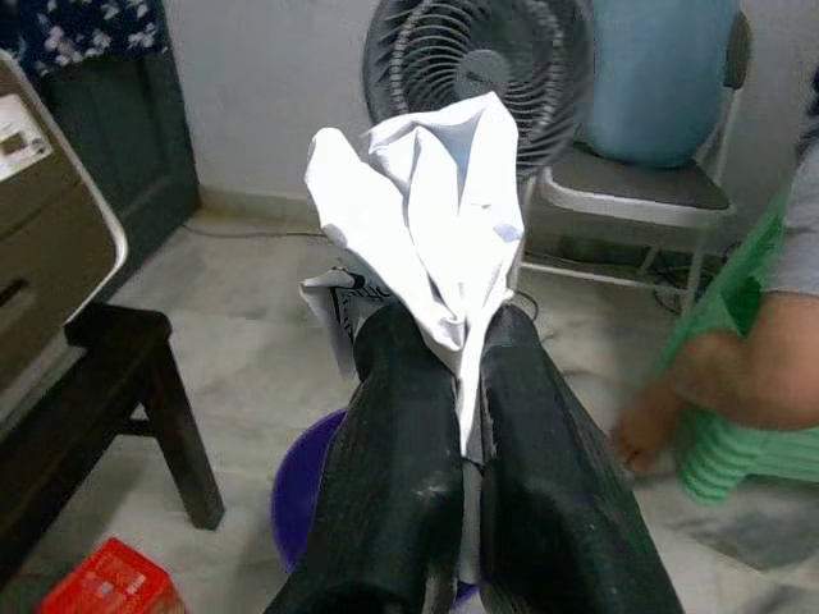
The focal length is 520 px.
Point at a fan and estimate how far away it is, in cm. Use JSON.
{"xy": [437, 54], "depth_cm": 55.7}
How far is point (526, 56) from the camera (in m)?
0.558
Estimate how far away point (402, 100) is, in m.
0.584
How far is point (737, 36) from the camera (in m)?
1.071
